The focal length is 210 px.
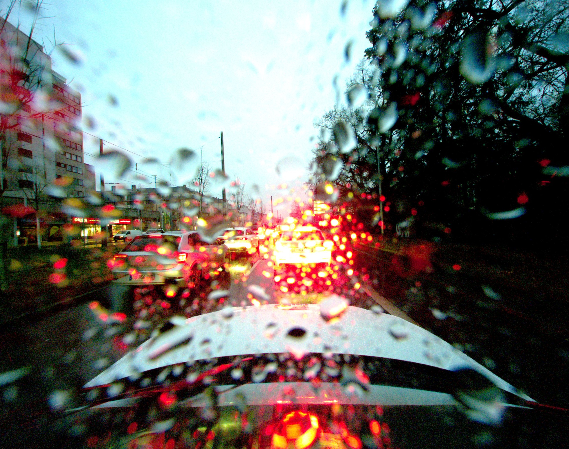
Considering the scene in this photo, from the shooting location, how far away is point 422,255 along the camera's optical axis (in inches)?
292

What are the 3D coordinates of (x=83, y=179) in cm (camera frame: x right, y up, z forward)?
(-4927, 1051, 5115)

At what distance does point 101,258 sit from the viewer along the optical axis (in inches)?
416

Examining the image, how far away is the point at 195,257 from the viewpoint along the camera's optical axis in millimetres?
4915

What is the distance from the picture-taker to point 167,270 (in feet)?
14.7

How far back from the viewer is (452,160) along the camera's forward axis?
6833 millimetres

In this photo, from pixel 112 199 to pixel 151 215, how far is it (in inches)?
1058

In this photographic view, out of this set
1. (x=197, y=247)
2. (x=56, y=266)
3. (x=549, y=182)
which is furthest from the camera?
(x=56, y=266)

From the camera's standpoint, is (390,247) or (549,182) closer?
(549,182)

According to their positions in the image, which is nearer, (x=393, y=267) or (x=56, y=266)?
(x=393, y=267)

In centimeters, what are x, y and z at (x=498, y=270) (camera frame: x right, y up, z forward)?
(465, -104, 471)

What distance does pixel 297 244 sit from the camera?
6.23 meters

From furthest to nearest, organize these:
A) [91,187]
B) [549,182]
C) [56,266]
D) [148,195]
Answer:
[91,187] > [148,195] > [56,266] > [549,182]

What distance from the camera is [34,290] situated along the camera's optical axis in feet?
15.9

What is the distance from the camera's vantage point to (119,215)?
45.3m

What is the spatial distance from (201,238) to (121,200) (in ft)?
112

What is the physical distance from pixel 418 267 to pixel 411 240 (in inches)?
64.8

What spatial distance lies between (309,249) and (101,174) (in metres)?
22.7

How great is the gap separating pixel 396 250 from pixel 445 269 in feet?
9.54

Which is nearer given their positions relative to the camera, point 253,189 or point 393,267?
point 393,267

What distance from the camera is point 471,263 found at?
213 inches

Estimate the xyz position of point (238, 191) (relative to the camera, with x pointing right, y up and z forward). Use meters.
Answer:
(-5.56, 3.50, 23.91)

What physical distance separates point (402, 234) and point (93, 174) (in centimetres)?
8270
